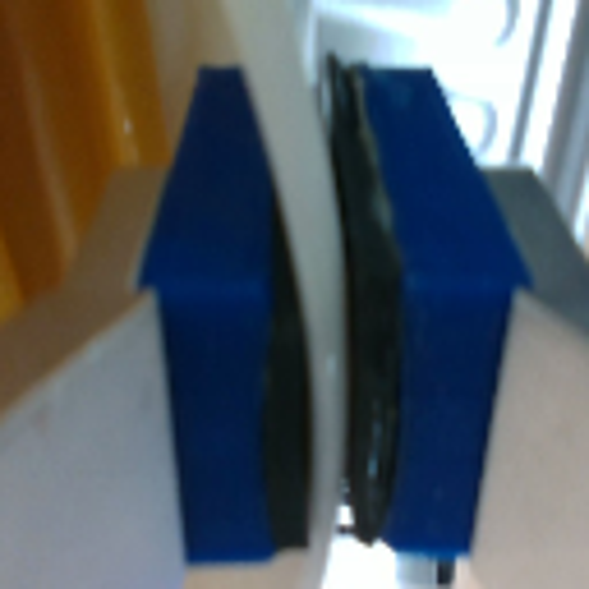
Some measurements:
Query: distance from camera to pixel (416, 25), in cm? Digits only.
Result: 22.6
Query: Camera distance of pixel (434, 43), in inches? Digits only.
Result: 9.1
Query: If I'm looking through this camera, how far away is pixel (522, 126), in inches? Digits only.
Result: 9.8
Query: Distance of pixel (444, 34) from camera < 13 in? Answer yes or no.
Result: yes
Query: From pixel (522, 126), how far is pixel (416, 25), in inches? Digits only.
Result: 2.4
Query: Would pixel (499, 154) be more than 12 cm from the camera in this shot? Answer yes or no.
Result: yes
